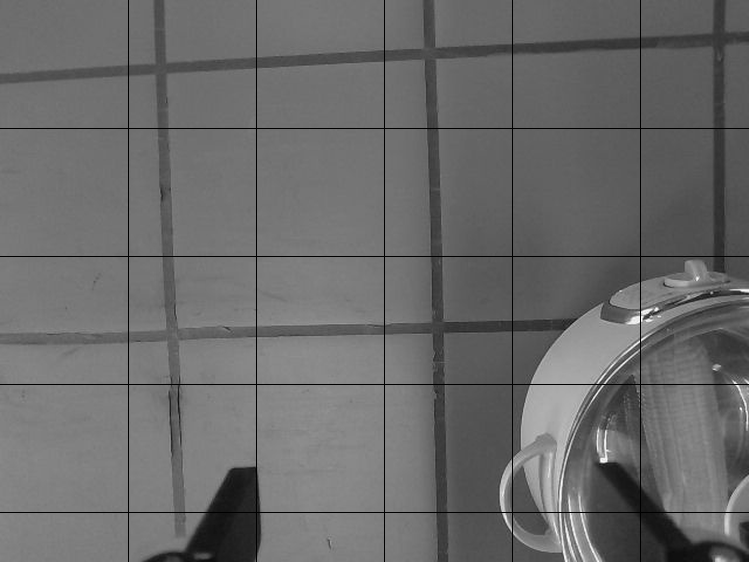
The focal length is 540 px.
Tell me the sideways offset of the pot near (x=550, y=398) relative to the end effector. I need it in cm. right 11.0 centimeters
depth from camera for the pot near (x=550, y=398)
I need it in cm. 38.3 centimeters
